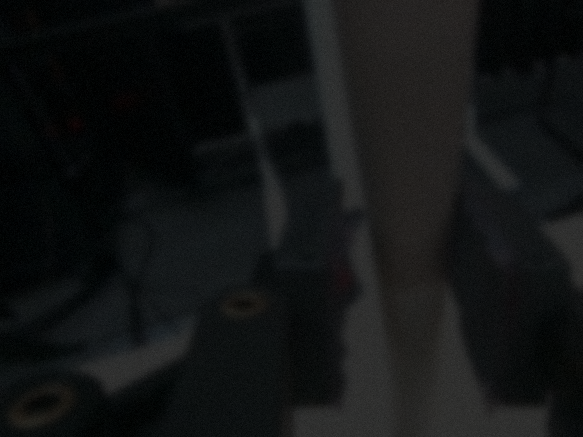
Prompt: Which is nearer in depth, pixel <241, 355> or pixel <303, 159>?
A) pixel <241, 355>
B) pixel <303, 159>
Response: A

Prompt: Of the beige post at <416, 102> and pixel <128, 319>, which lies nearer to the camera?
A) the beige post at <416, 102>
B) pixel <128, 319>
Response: A

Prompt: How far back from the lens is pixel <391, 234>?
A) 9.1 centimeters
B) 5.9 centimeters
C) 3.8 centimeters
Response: A

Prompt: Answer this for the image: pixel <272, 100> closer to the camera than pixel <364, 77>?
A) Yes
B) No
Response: B

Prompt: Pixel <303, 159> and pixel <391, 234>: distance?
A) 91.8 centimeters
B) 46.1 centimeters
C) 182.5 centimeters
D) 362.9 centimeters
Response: C

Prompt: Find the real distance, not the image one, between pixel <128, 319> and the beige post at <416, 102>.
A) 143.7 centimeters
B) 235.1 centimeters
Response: A

